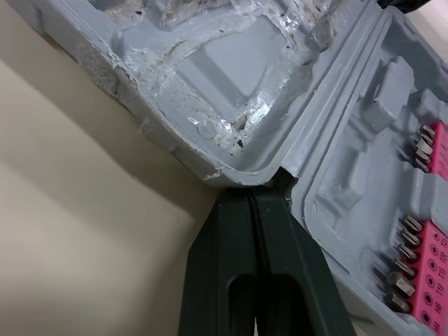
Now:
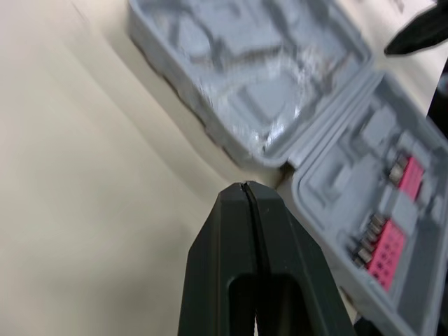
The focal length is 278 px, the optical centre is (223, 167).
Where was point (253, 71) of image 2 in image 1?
[213, 20]
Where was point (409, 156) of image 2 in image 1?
[437, 121]
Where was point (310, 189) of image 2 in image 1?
[317, 198]
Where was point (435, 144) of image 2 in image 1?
out of view
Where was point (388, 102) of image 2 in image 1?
[399, 52]
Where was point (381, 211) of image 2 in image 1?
[416, 209]
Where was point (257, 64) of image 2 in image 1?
[219, 5]
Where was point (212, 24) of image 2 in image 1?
out of view
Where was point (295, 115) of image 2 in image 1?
[282, 83]
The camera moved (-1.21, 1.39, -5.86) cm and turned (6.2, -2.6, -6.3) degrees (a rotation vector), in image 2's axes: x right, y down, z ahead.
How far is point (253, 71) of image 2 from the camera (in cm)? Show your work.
Same point in image 1: (213, 20)
Lens distortion: small
Corrected for the turn = (213, 20) rotated by (-6.2, 2.6, 6.3) degrees = (240, 57)
Disparity in y = 57 - 71 = -14 px
Pixels from centre = 57 - 167 = -110 px
Depth = (focal length · move down - pixels from centre · move ahead) / disparity = (278 · 1.39 - (-110) · (-5.86)) / (-14) = (386.42 - 644.6) / (-14) = -258.18 / (-14) = 18.4 cm
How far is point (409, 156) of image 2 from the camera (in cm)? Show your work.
Same point in image 1: (437, 121)
Lens distortion: small
Corrected for the turn = (437, 121) rotated by (-6.2, 2.6, 6.3) degrees = (458, 175)
Disparity in x = 458 - 409 = 49 px
Pixels from centre = 458 - 223 = 235 px
Depth = (focal length · move right - pixels from centre · move ahead) / disparity = (278 · (-1.21) - 235 · (-5.86)) / 49 = (-336.38 - (-1377.1)) / 49 = 1040.72 / 49 = 21.2 cm
